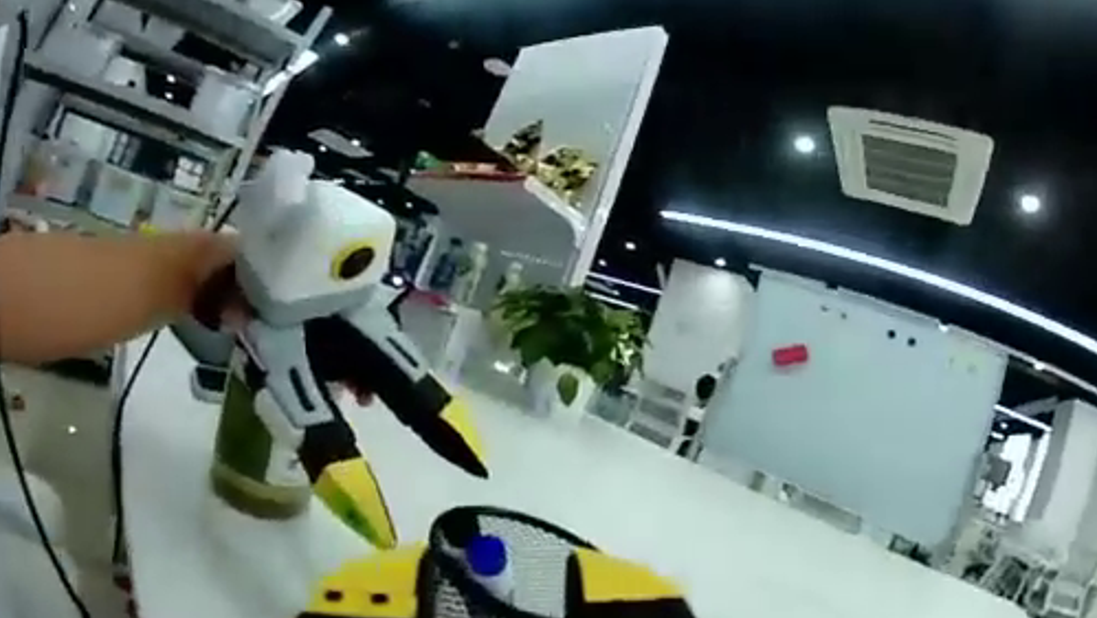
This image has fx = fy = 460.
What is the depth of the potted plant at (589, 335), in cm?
105.6
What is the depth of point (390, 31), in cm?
324.3
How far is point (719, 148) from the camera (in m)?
3.185
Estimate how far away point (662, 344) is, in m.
5.214
